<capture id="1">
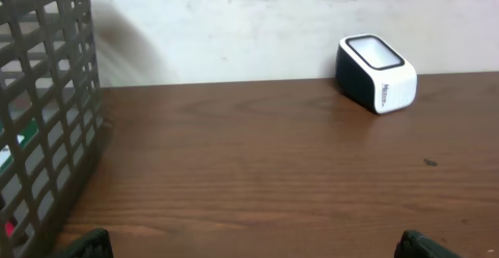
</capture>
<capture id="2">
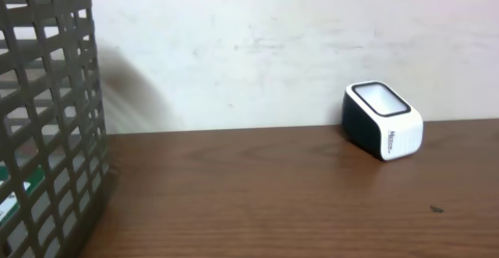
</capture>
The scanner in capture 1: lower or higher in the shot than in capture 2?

higher

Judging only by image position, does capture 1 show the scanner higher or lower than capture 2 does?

higher

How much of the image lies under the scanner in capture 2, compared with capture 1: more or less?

less

